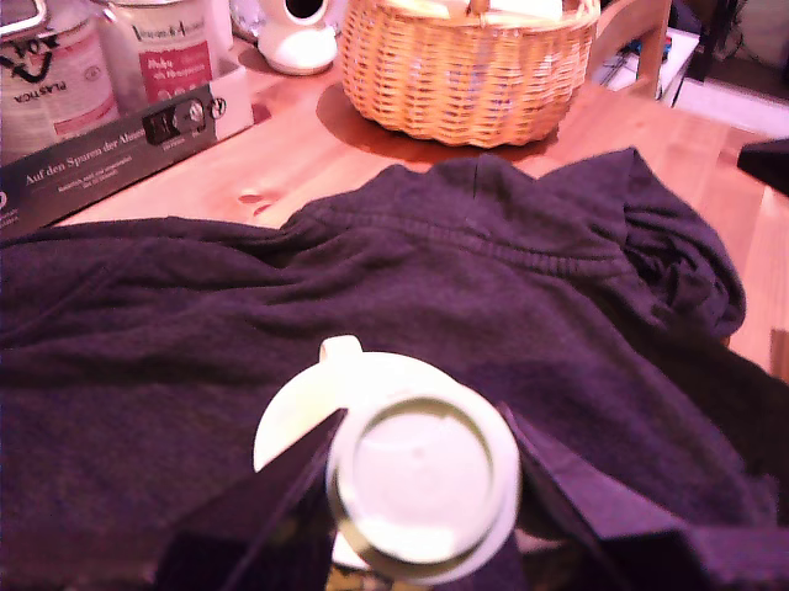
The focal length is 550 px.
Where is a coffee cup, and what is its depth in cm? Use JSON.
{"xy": [286, 418], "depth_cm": 19.7}
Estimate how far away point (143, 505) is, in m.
0.249
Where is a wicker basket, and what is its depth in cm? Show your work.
Location: (464, 69)
Endpoints: (342, 74), (584, 74)
Size in the image = 584 - 342 = 242 px
Physical size ~ 21.4 cm
Distance = focal length * physical size / size in the image = 550 * 21.4 / 242 = 48.6 cm
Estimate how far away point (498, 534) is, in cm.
9.8
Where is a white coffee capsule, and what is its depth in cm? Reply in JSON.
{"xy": [421, 478], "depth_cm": 9.8}
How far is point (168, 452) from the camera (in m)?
0.267
